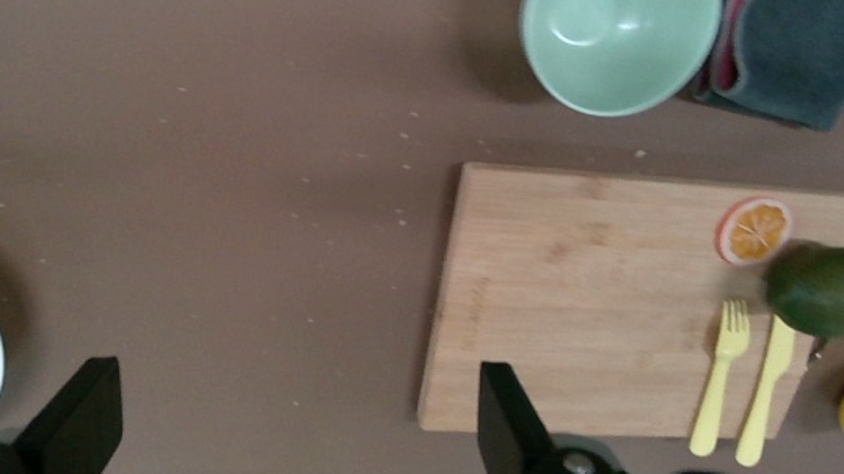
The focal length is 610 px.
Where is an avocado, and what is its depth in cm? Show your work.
Position in the image: (803, 277)
Edges: (803, 242), (803, 331)
Size in pixels = 331 - 242 = 89 px
True size: about 6.7 cm
Distance = focal length * true size / size in pixels = 610 * 6.7 / 89 = 45.9 cm
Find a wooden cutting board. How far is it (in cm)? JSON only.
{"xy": [587, 278], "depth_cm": 47.1}
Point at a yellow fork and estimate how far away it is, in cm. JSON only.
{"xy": [734, 333], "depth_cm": 48.6}
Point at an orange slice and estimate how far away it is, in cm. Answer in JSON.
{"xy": [755, 229], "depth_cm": 46.1}
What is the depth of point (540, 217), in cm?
45.1
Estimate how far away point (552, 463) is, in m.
0.106
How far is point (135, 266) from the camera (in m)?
0.456
